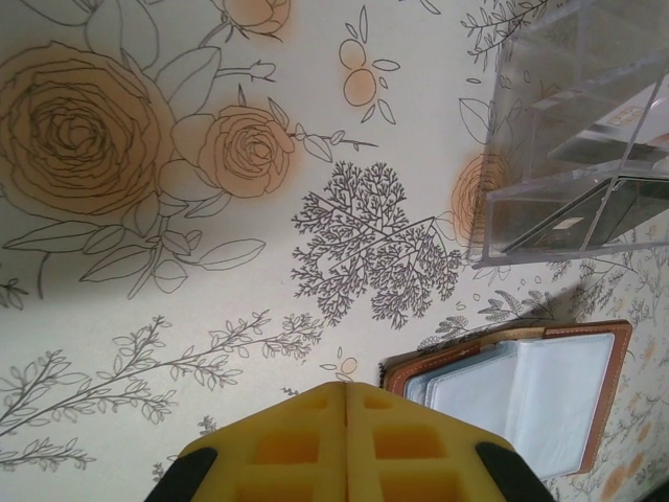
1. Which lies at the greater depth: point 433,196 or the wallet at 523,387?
the wallet at 523,387
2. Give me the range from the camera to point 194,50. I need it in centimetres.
about 10.4 cm
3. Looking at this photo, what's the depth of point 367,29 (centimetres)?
about 12.7 cm
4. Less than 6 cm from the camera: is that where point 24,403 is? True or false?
false
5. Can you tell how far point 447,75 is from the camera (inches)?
about 5.8 in
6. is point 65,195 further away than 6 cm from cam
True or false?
true
